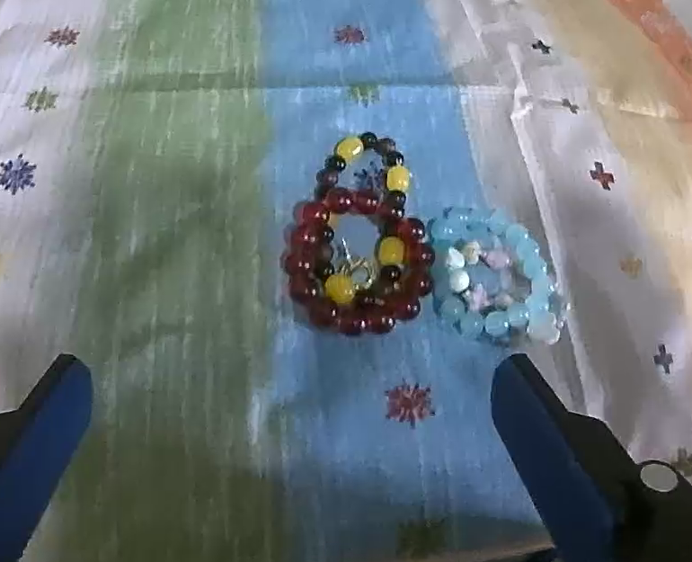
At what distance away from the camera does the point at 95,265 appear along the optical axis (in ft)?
0.760

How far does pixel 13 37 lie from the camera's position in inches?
11.15

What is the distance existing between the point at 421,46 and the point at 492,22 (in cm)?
7.2

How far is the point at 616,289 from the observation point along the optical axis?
0.274 metres

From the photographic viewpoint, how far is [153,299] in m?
0.230

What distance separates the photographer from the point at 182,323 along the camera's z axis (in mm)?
229

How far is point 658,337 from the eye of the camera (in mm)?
265

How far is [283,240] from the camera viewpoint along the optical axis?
25.9cm

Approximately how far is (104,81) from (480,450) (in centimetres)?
27.7

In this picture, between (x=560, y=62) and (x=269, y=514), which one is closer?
(x=269, y=514)

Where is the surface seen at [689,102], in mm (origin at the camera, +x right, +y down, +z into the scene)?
(283, -133, 368)

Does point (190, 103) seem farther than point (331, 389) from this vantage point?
Yes

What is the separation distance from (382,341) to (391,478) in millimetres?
61

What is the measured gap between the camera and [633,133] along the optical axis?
1.085 feet

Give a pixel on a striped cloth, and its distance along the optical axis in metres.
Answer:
(183,125), 0.278 metres

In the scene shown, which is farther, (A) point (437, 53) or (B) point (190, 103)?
(A) point (437, 53)

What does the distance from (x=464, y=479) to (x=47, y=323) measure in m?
0.190

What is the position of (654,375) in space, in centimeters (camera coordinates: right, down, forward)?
(16.1, 5.3, 25.4)
